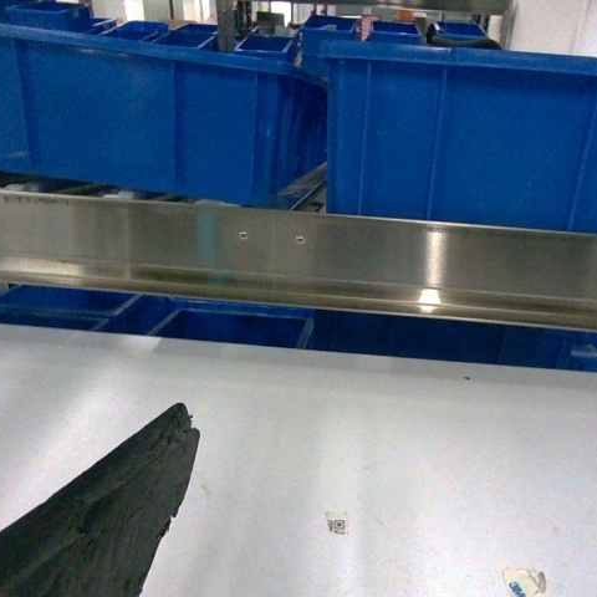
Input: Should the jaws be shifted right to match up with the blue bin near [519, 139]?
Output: Yes
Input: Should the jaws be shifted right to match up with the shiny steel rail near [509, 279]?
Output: Yes
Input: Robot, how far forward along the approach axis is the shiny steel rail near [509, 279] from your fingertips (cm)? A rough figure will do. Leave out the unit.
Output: 33
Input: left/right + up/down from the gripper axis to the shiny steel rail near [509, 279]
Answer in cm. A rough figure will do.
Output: right 12 and down 13
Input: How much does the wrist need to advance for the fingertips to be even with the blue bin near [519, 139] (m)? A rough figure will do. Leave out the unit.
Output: 0.40
